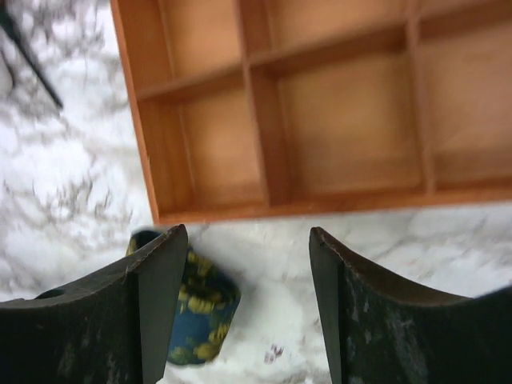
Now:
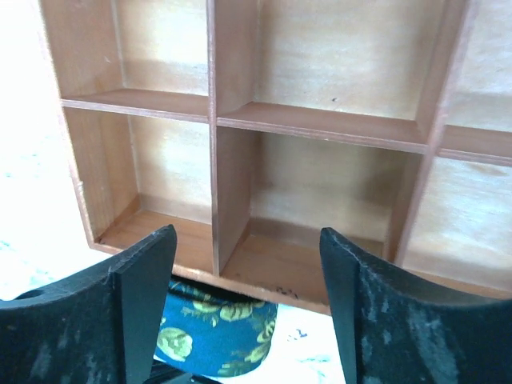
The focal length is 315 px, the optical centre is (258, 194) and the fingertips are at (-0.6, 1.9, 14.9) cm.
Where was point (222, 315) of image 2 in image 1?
[189, 305]
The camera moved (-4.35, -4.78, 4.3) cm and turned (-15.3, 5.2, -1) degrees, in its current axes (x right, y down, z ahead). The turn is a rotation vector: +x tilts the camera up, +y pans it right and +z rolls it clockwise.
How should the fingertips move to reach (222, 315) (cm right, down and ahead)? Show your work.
Match in image 1: (189, 305)
Lens distortion: small
Corrected for the turn = (189, 305) rotated by (15.3, -5.2, 1) degrees = (162, 217)
Parallax in y = 217 - 315 = -98 px
Pixels from centre = 217 - 194 = 23 px
Depth = (focal length · move down - pixels from centre · move ahead) / parallax = (315 · (-4.78) - 23 · 4.3) / (-98) = (-1505.7 - 98.9) / (-98) = -1604.6 / (-98) = 16.4 cm
Right of the camera = (x - centre x) · depth / focal length = (222 - 258) · 16.4 / 315 = -1.9 cm
Down from the camera = (y - centre y) · depth / focal length = (315 - 194) · 16.4 / 315 = 6.3 cm
From the fingertips = (right, down, depth) - fingertips = (-1.9, 6.3, 16.4) - (-0.6, 1.9, 14.9) = (-1.3, 4.4, 1.5) cm
Between the fingers? no
